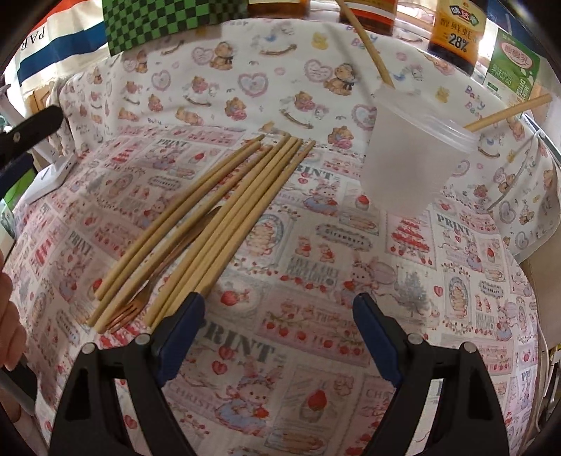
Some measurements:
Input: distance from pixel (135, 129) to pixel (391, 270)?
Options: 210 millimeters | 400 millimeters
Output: 400 millimeters
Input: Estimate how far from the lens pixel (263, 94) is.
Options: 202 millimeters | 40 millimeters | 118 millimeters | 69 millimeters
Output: 202 millimeters
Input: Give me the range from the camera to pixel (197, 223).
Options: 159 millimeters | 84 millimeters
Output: 159 millimeters
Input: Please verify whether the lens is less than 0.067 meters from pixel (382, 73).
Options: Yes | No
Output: No
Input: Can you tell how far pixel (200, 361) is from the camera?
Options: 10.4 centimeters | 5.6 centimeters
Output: 10.4 centimeters
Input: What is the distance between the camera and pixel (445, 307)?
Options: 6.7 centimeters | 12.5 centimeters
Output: 12.5 centimeters
